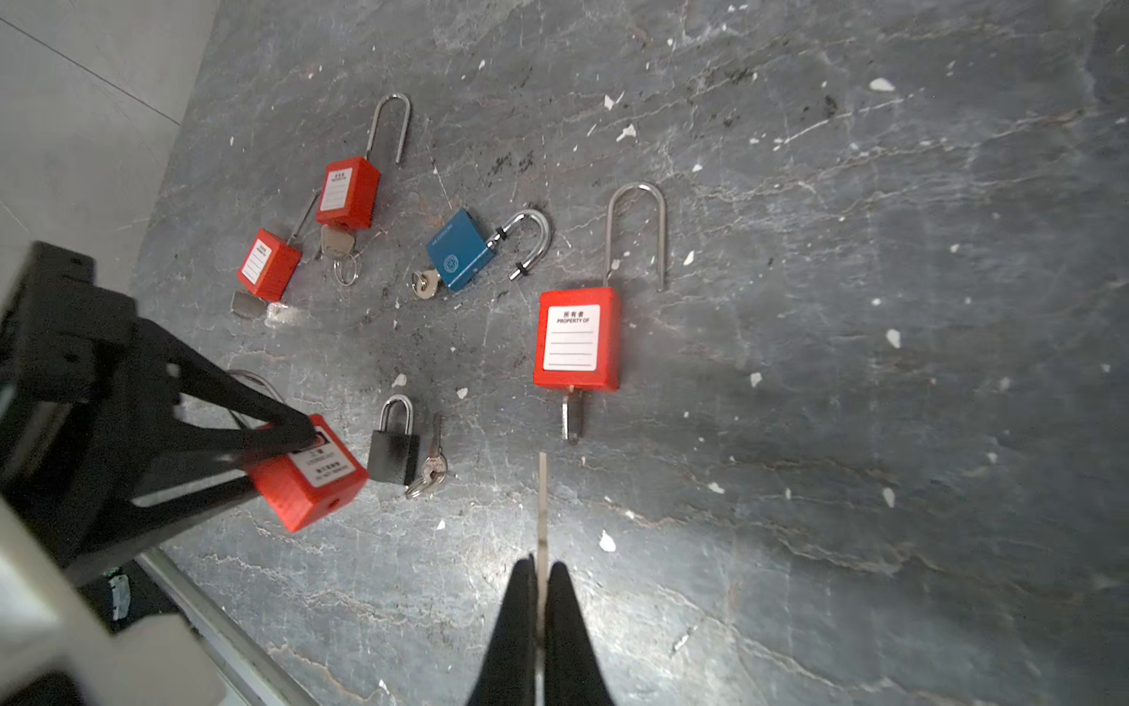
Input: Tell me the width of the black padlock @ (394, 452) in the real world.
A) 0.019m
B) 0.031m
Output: B
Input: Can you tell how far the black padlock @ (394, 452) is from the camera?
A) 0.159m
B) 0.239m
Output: B
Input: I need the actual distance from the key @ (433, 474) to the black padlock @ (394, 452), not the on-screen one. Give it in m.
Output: 0.027m
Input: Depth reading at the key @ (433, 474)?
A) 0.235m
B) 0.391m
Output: A
